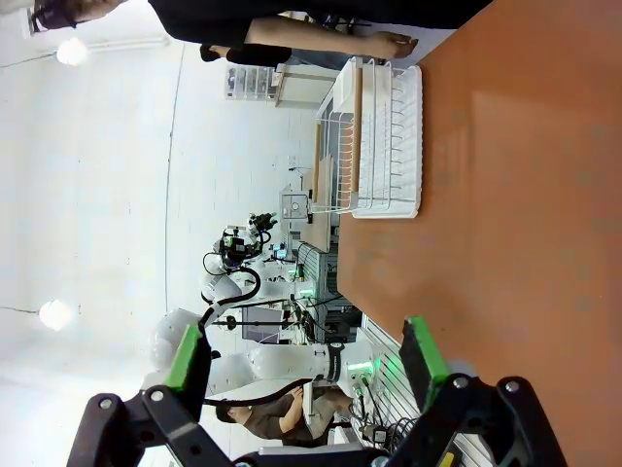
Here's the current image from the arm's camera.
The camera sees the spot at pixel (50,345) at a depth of 440 cm.
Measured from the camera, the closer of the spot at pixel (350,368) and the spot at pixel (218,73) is the spot at pixel (350,368).
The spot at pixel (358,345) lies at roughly 111 cm from the camera.
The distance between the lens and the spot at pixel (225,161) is 539 cm.
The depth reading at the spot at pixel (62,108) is 431 cm.
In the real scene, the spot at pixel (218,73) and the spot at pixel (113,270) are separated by 356 cm, point to point.
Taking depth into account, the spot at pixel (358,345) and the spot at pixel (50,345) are 564 cm apart.
